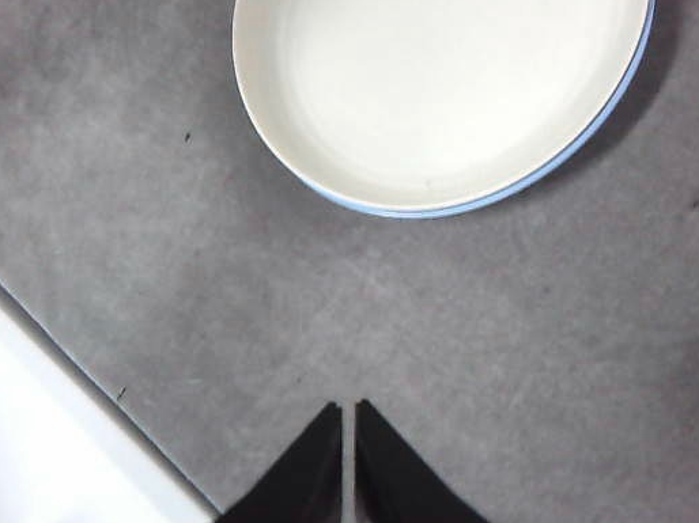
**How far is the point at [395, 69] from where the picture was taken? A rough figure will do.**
about 0.33 m

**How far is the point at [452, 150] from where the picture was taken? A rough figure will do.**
about 0.31 m

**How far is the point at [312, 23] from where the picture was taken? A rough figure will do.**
about 0.36 m

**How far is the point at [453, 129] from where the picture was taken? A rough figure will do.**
about 0.31 m

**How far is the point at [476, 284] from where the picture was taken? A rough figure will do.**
about 0.30 m

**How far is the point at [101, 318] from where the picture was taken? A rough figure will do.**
about 0.38 m

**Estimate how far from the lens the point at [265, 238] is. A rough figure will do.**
about 0.35 m

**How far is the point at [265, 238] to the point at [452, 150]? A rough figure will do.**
about 0.11 m

